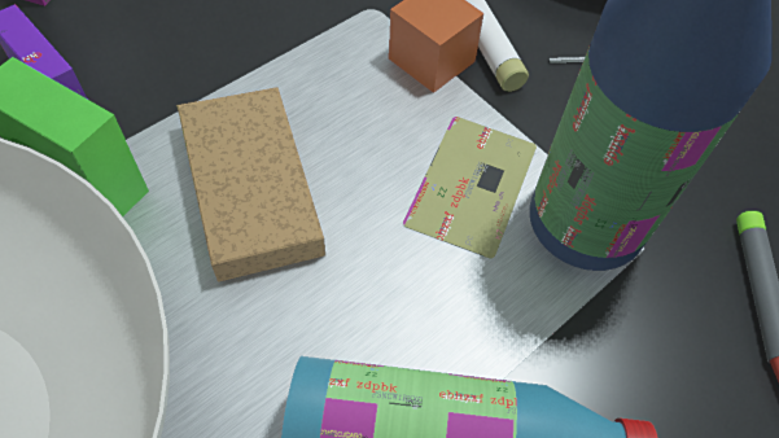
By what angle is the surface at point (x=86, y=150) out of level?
89°

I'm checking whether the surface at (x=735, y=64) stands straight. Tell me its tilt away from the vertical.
28°

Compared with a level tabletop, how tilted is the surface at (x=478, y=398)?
22°

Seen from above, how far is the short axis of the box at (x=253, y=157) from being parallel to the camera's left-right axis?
20°

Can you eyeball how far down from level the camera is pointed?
58°

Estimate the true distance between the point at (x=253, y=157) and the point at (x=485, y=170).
13.1 cm

